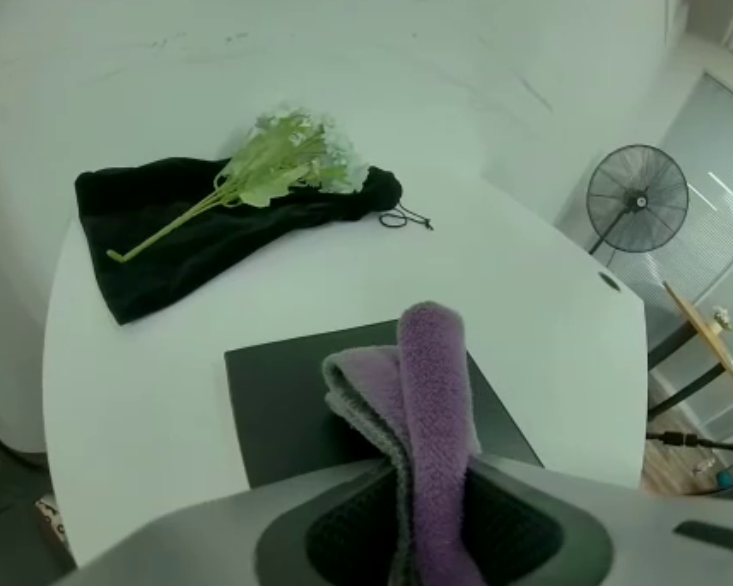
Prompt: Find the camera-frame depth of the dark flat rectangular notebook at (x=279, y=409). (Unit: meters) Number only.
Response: 0.122

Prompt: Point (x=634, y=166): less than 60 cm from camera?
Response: nope

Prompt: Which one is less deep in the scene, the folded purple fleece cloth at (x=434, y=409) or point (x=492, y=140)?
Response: folded purple fleece cloth at (x=434, y=409)

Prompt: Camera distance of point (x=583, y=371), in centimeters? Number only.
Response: 19.5

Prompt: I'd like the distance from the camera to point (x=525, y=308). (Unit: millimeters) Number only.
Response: 252

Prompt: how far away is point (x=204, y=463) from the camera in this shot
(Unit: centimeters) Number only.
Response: 10.3

